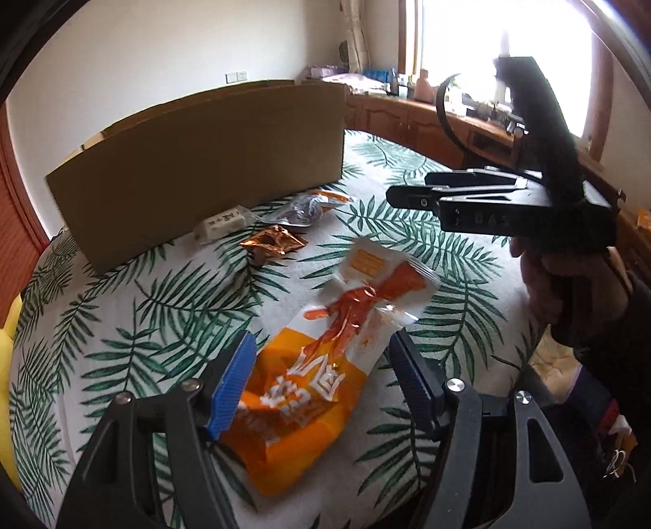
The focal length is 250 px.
Query: Distance of pixel [269, 365] from the lens? Answer in centimeters.
Result: 12.3
Query: How far away from the viewer does pixel [251, 80] sit? Answer in centimeters.
Result: 150.8
Query: Which of pixel [339, 78] and pixel [429, 236] is at the front, depth-wise?
Result: pixel [429, 236]
Query: How far into the scene is pixel [204, 162], counting from the camera? Answer in centimeters.
Result: 18.7
Query: What is the distance between the camera and pixel [353, 164]? Answer in centimeters.
Result: 33.6
Query: how far apart pixel [204, 162] and pixel [261, 427]
Answer in centimeters.
Result: 20.4
Query: What depth would a depth sensor at the camera report for pixel [261, 427]? Answer in centimeters.
Result: 9.8
Query: For the log: distance between pixel [251, 80] and pixel [429, 236]? Answer in centimeters.
Result: 207.2
